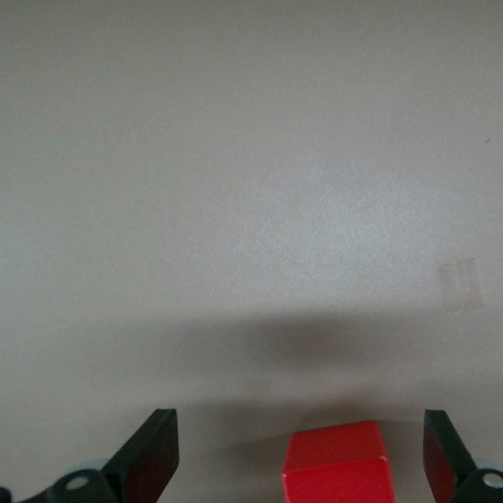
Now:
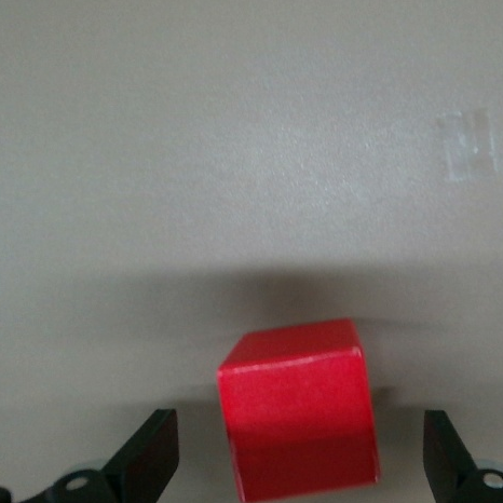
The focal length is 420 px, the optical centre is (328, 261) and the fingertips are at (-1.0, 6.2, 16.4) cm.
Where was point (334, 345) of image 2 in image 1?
[365, 452]
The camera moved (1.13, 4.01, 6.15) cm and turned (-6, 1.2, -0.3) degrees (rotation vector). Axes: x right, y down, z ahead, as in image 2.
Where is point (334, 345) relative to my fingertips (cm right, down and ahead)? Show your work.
Same point in image 1: (365, 452)
Lens distortion: small
With the camera's turn undone = (365, 452) rotated by (6, -1.2, 0.3) degrees = (354, 401)
Disparity in y = 401 - 345 = 56 px
Pixels from centre = 401 - 261 = 140 px
Depth = (focal length × move down - pixels from centre × move ahead) / disparity = (420 × 4.01 - 140 × 6.15) / 56 = (1684.2 - 861) / 56 = 823.2 / 56 = 14.7 cm
Right of the camera = (x - centre x) × depth / focal length = (334 - 328) × 14.7 / 420 = 0.2 cm
Down from the camera = (y - centre y) × depth / focal length = (345 - 261) × 14.7 / 420 = 2.9 cm
From the fingertips = (right, down, depth) - fingertips = (0.2, 2.9, 14.7) - (-1.0, 6.2, 16.4) = (1.2, -3.3, -1.7) cm
Is that point where the fingertips would close? no
